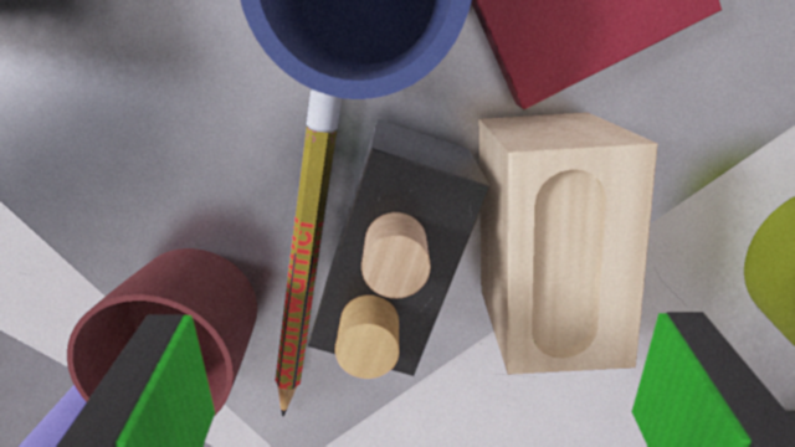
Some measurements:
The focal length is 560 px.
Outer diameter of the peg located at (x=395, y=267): 1.7 cm
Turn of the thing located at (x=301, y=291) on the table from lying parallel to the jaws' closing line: 79 deg
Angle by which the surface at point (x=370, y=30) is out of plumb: 90 deg
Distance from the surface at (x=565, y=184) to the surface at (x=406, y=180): 4.2 cm
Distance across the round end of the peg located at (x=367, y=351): 1.7 cm
